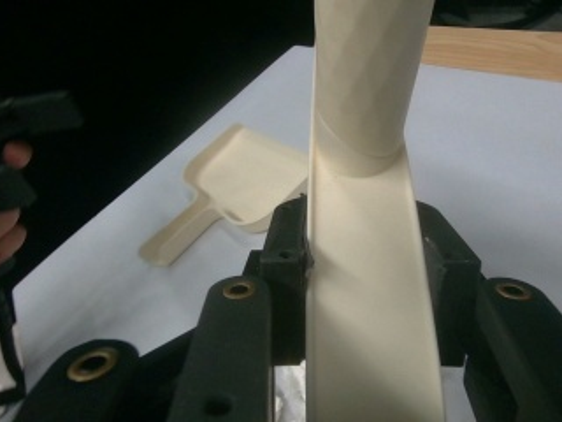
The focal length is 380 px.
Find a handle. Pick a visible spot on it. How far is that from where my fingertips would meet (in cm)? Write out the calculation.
Where the fingertips would meet: pixel (345, 233), depth: about 11.2 cm
Handle: pixel (164, 247), depth: about 36.3 cm
Forward = object depth - fingertip depth = 36.3 - 11.2 = 25.1 cm
Right of the fingertips: about -15.3 cm
Down from the fingertips: about 2.8 cm
Total distance = sqrt(forward^2 + right^2 + down^2) = sqrt(25.1^2 + (-15.3)^2 + 2.8^2) = 29.5 cm
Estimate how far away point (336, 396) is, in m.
0.070
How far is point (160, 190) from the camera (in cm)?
47.7
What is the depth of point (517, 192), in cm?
26.6
